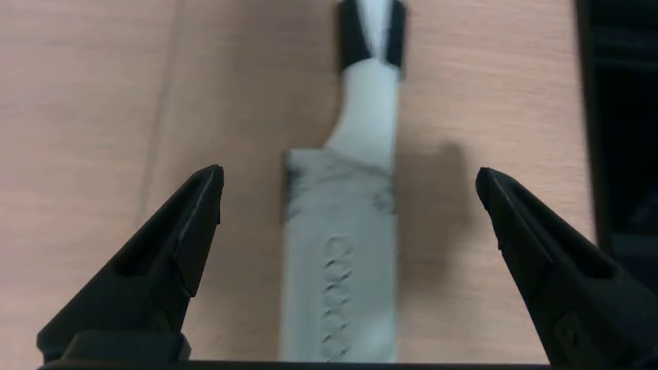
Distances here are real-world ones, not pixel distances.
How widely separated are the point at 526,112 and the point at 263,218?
0.145m

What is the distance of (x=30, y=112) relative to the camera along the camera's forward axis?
0.157 m

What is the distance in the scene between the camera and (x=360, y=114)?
149 mm

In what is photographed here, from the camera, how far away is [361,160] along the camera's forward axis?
0.146 meters

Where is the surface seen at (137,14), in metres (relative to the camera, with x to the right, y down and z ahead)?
(-0.100, -0.090, 0.175)

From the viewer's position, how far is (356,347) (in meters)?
0.127

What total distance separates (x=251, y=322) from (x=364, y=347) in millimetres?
47

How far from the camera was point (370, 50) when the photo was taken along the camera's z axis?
6.08 inches

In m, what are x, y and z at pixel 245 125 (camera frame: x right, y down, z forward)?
(-0.040, -0.029, 0.162)

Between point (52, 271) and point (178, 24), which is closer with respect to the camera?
point (52, 271)

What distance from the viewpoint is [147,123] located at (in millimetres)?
160

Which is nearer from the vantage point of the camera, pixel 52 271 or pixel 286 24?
pixel 52 271

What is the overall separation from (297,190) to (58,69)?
135mm

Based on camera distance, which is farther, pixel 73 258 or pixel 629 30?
pixel 629 30

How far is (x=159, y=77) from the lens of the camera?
0.546ft

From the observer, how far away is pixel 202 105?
164 millimetres

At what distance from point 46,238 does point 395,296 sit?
0.151m

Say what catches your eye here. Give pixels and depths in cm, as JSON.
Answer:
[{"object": "white knife", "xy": [344, 267], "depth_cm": 13.4}]
